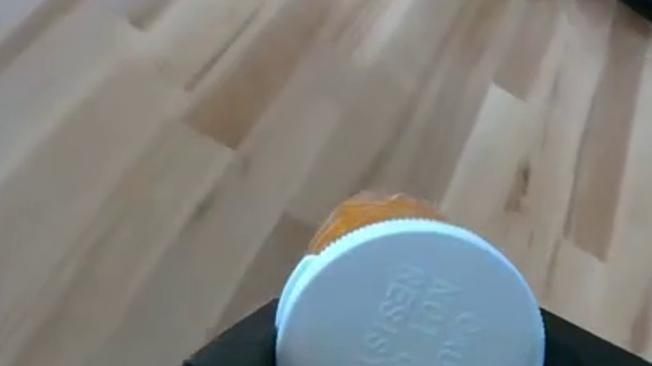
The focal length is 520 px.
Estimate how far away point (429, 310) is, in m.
0.084
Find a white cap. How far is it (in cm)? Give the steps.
Location: (411, 334)
Edge pixels: (277, 349), (543, 349)
Apparent span = 543 - 277 = 266 px
True span ≈ 4.5 cm
Distance = focal length * true span / apparent span = 520 * 4.5 / 266 = 8.8 cm
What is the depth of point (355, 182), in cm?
34.2
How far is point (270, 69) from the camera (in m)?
0.356
